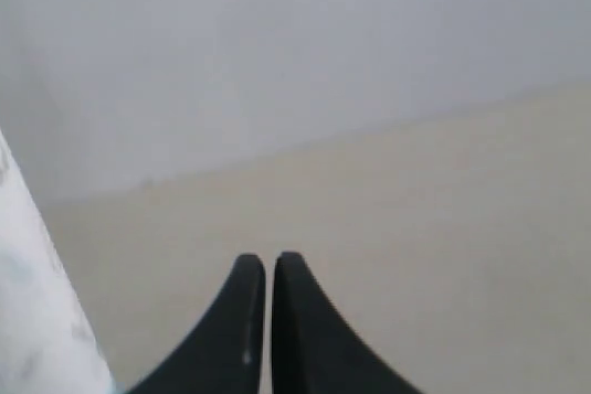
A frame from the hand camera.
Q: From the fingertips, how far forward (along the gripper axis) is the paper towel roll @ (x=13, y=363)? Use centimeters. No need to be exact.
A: 10 cm
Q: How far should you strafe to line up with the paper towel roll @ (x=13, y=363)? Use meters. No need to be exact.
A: left 0.12 m
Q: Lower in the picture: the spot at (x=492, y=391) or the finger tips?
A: the spot at (x=492, y=391)
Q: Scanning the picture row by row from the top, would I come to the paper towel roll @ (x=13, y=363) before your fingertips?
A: no
